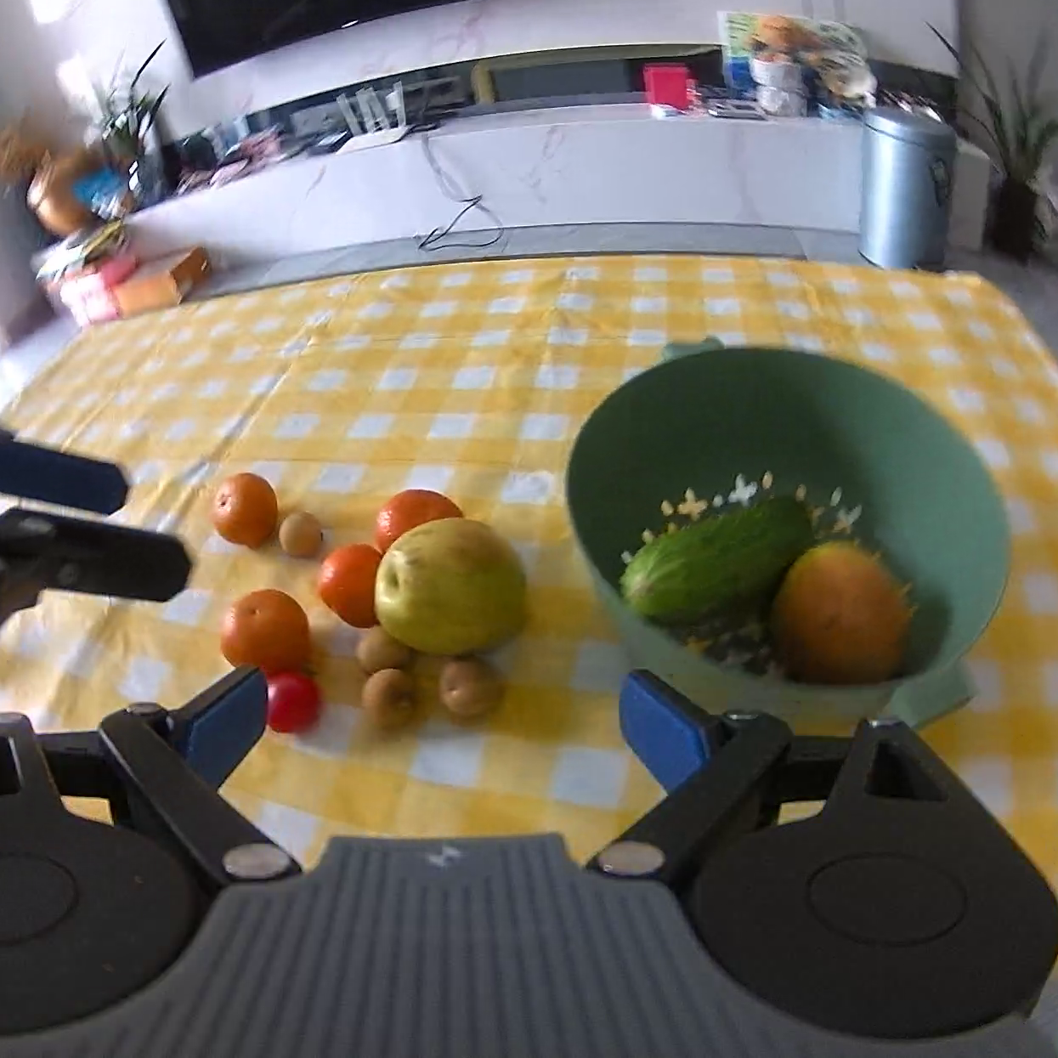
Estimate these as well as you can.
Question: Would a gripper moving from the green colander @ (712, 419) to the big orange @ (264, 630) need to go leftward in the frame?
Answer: yes

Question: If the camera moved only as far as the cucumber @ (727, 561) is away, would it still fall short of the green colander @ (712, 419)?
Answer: yes

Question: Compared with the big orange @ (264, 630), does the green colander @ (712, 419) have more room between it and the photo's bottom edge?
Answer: yes

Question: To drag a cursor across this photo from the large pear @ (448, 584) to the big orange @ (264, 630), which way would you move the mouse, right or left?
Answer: left

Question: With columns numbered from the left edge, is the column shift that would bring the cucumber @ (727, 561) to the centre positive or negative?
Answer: negative

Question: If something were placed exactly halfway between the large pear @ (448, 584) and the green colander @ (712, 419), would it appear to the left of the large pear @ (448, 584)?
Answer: no

